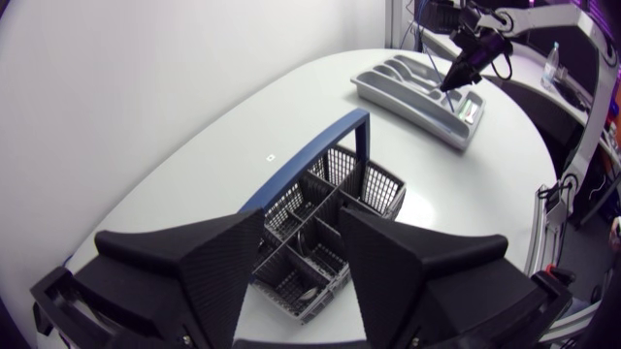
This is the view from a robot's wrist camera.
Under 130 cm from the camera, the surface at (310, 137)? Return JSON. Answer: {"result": true}
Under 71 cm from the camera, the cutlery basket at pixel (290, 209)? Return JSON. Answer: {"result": true}
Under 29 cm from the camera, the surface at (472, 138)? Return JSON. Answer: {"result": false}
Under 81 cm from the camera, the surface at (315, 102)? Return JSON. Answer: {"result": true}
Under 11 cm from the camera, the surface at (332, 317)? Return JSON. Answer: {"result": false}
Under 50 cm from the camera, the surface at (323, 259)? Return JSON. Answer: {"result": true}
